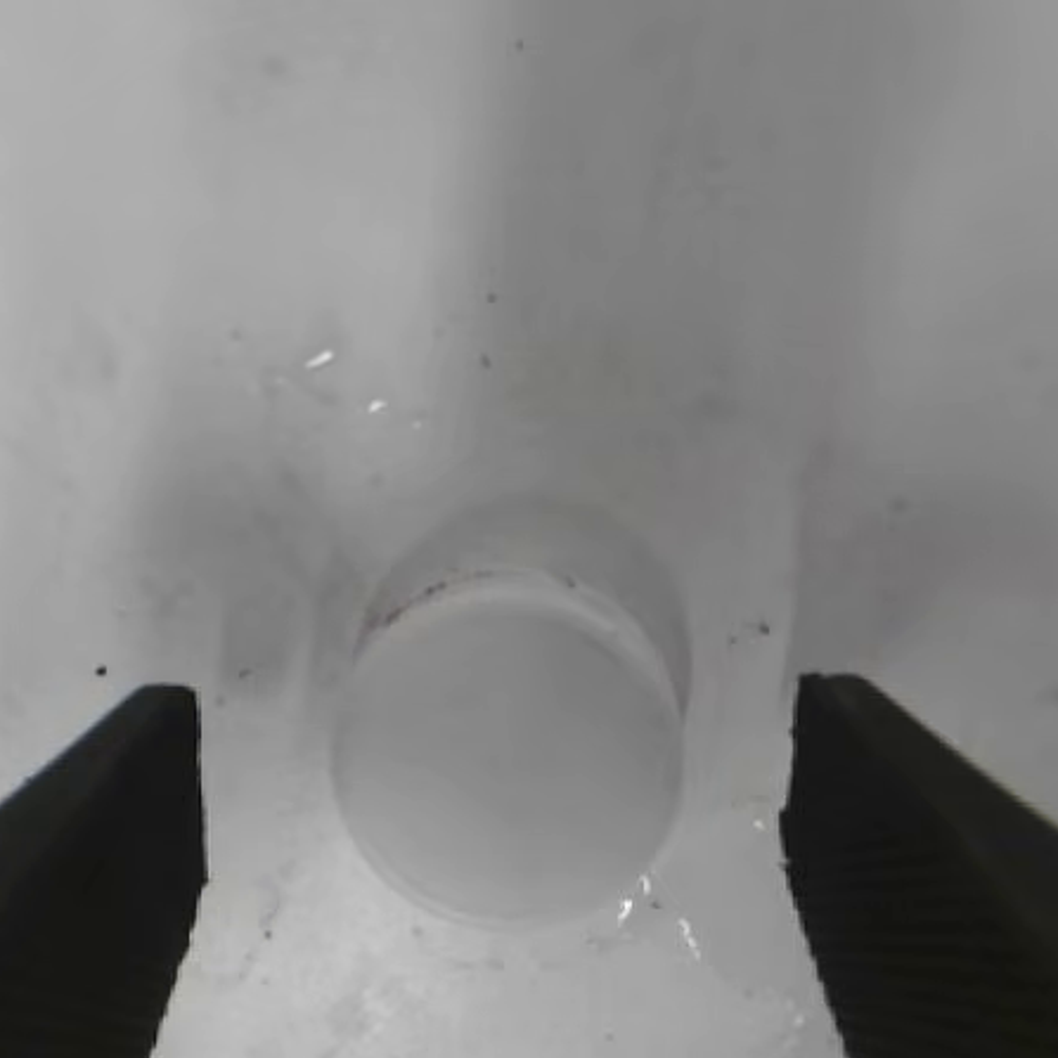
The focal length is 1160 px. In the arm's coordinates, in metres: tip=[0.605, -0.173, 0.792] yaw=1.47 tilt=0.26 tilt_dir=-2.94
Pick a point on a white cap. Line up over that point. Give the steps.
White cap: pixel (505, 746)
Spot straight below the gripper: (505, 721)
Gap right in the image: about 0.000 m
Gap up in the image: about -0.003 m
Image right, in the arm's axes = (cos(yaw), sin(yaw)) = (cos(1.47), sin(1.47)) = (0.101, 0.995)
Image up, in the arm's axes = (-sin(yaw), cos(yaw)) = (-0.995, 0.101)
Move = gap right * image right + gap up * image up = 0.000 * (0.101, 0.995) + (-0.003) * (-0.995, 0.101) = (0.003, 0.000) m
Target = tip + move = (0.605, -0.173) + (0.003, 0.000) = (0.608, -0.173) m
Distance to move = sqrt(0.003^2 + 0.000^2) = 0.003 m
Lined up to begin with (within 0.02 m)? 0.003 < 0.02, so yes
